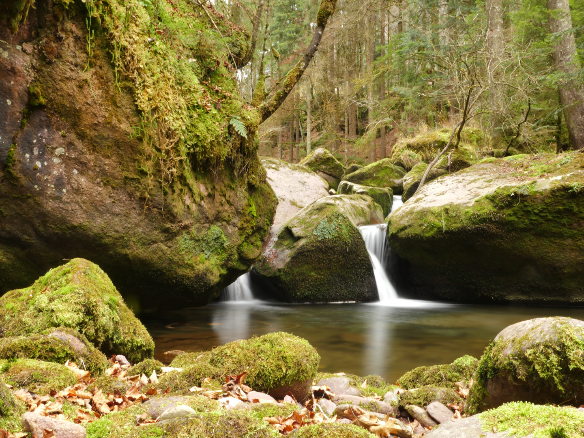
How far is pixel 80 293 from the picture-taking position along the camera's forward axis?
11.8 feet

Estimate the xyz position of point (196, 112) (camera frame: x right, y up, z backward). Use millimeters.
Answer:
(-1474, 1649, -6008)

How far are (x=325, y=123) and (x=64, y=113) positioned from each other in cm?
2581

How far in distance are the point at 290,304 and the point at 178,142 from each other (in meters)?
5.71

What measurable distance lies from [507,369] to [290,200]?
42.2 ft

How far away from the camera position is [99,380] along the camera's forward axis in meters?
2.70

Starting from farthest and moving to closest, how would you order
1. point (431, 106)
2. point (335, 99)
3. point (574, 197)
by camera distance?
point (335, 99), point (431, 106), point (574, 197)

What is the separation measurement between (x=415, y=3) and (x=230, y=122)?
716 inches

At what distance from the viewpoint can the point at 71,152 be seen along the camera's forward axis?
181 inches

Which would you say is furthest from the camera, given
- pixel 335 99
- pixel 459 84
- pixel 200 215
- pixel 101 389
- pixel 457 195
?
pixel 335 99

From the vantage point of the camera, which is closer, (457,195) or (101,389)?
(101,389)

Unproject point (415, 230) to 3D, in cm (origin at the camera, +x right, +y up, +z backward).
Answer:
(294, -27, -928)

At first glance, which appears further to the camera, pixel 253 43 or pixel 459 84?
pixel 459 84

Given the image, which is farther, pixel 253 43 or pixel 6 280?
pixel 253 43

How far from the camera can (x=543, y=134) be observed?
1363cm

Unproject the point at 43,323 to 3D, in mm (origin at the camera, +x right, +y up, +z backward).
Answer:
(-2136, -898, -3348)

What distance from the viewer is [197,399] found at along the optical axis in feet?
7.53

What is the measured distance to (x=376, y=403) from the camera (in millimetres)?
3084

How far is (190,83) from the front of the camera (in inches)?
238

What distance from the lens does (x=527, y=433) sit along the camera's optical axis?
160 centimetres

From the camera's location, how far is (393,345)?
6.43 meters

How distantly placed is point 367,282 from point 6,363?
8.52 metres

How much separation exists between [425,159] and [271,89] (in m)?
10.9
